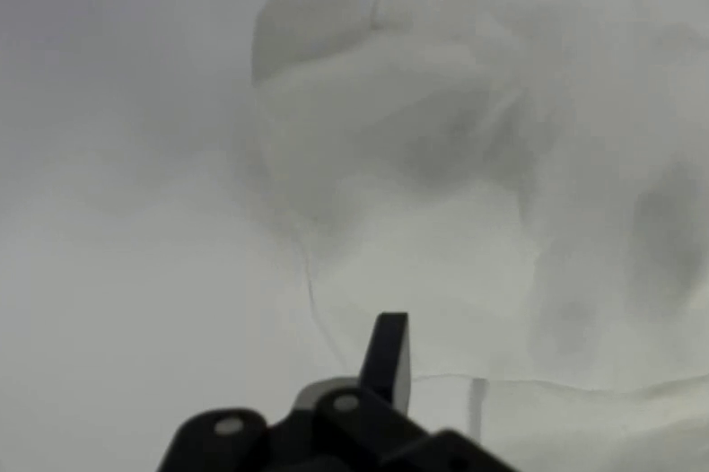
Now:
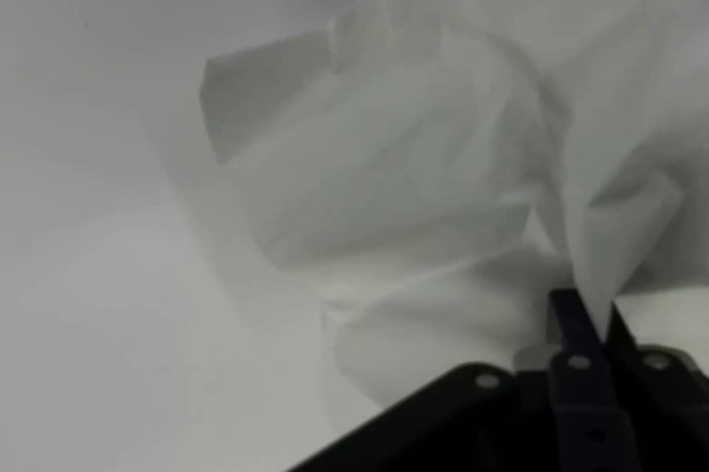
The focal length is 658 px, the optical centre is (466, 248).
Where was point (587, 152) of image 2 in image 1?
out of view
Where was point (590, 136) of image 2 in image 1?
out of view
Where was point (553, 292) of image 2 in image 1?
moved
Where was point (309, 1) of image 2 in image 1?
out of view
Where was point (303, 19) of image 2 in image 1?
out of view
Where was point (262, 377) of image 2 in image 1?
[459, 51]
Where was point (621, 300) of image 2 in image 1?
moved
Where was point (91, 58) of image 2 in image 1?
out of view
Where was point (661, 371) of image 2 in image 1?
on the gripper
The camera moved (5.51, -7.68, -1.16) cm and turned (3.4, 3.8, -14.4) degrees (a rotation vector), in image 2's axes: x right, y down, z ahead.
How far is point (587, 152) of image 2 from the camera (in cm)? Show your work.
In image 1: out of view, so can't triangulate
Depth ≈ 14.6 cm
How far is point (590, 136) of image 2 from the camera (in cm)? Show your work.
In image 1: out of view, so can't triangulate
Depth ≈ 14.6 cm
